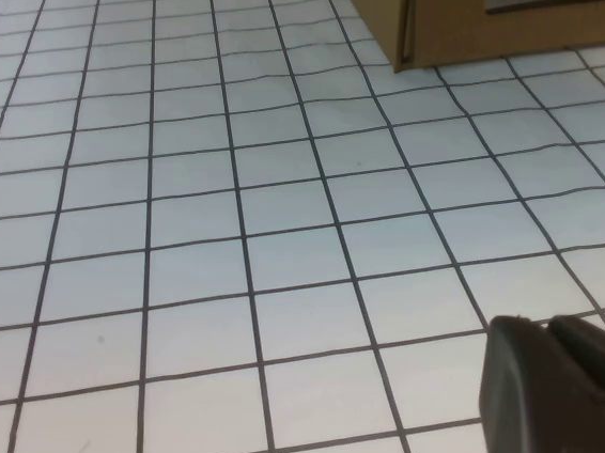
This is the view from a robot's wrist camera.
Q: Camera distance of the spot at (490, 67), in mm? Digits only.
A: 428
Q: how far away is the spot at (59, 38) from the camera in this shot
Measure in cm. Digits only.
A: 49.2
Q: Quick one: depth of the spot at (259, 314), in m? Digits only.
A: 0.281
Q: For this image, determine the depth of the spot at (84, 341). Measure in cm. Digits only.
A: 27.5
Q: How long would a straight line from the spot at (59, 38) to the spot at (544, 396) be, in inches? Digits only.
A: 19.1
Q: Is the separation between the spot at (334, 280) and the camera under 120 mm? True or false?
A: False.
